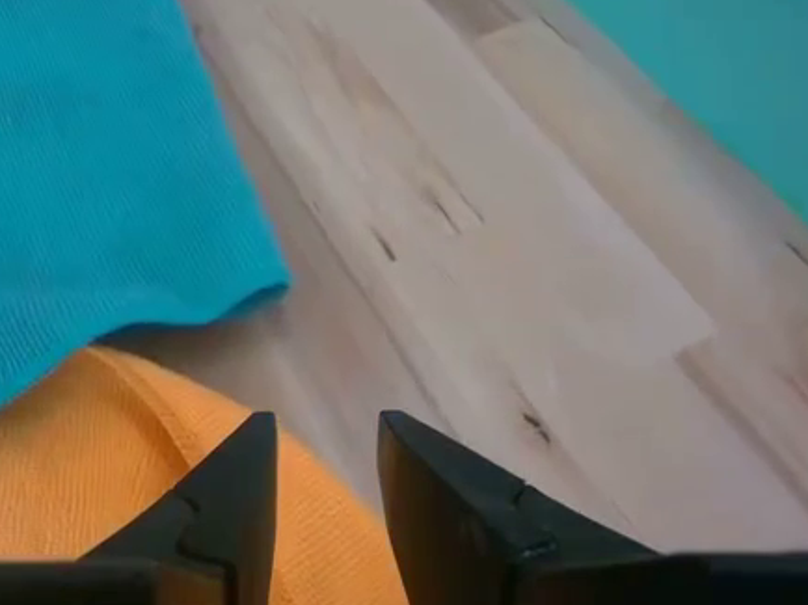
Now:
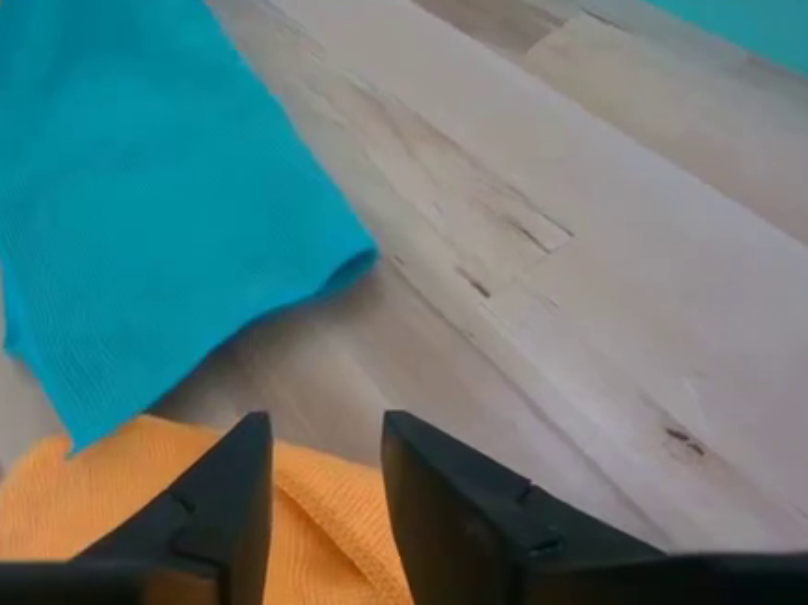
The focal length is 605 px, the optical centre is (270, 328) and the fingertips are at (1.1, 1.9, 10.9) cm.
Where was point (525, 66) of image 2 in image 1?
[477, 52]
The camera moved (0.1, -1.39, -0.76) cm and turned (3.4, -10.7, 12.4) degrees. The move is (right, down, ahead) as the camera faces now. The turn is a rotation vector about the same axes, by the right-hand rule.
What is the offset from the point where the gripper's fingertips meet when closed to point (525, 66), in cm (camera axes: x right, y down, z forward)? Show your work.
Match in image 1: (477, 52)
Lens distortion: small
With the camera's turn undone = (477, 52) rotated by (-3.4, 10.7, -12.4) degrees = (538, 23)
Shift in y = 23 - 66 = -43 px
Pixels from centre = 23 - 328 = -305 px
Depth = (focal length * move down - pixels from centre * move ahead) / shift = (605 * (-1.39) - (-305) * (-0.76)) / (-43) = (-840.95 - 231.8) / (-43) = -1072.75 / (-43) = 24.9 cm
Right of the camera ~ 10.6 cm
Down from the camera ~ -10.9 cm
From the fingertips = (right, down, depth) - fingertips = (10.6, -10.9, 24.9) - (1.1, 1.9, 10.9) = (9.5, -12.8, 14.0) cm
Is that point where the fingertips would close? no
